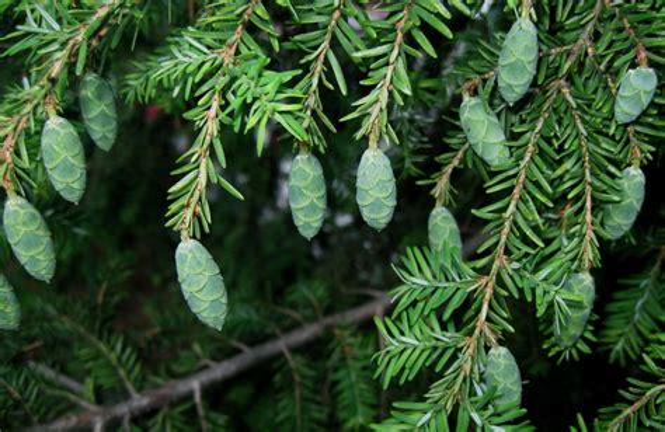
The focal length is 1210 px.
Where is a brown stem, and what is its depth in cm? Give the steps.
Pixel: (587, 183)
Opposite edges: (566, 82), (591, 267)
Span in the image = √((591 - 566)² + (267 - 82)²) = 187 px
Physical span ≈ 4.2 cm
Depth = focal length × physical span / span in the image = 1210 × 4.2 / 187 = 27.2 cm
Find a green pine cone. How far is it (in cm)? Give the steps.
Pixel: (201, 282)
Opposite edges: (185, 240), (219, 328)
Span in the image = √((219 - 185)² + (328 - 240)²) = 94 px
Physical span ≈ 2.0 cm
Depth = focal length × physical span / span in the image = 1210 × 2.0 / 94 = 25.7 cm
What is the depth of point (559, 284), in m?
0.270
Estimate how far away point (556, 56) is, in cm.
28.0
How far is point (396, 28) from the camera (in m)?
0.268
